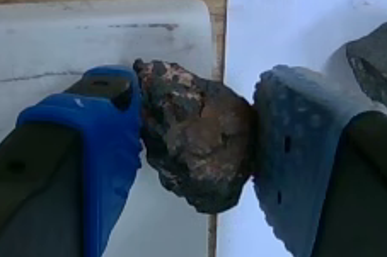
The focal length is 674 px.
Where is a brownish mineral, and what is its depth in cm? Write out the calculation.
Location: (195, 135)
Edge pixels: (144, 141), (254, 128)
Apparent span = √((254 − 144)² + (141 − 128)²) = 111 px
Physical span ≈ 2.2 cm
Depth = focal length × physical span / apparent span = 674 × 2.2 / 111 = 13.4 cm
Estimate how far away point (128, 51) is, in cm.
11.9
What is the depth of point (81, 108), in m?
0.115
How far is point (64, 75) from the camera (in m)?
0.118
